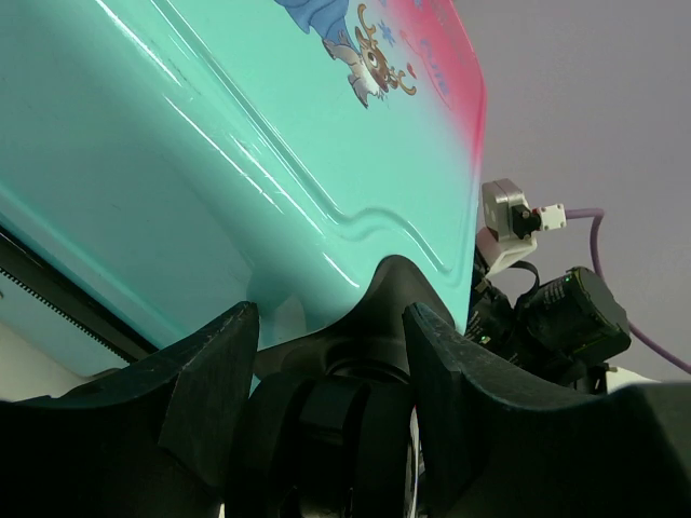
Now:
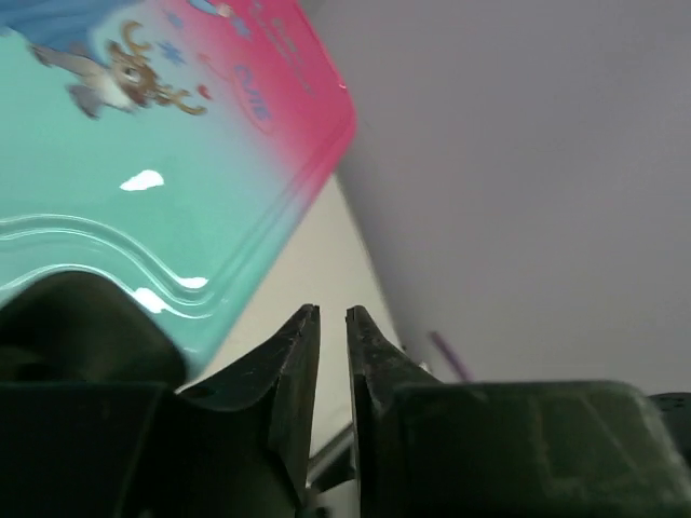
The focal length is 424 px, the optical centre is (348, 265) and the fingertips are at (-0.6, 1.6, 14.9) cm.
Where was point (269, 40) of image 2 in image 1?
[431, 8]
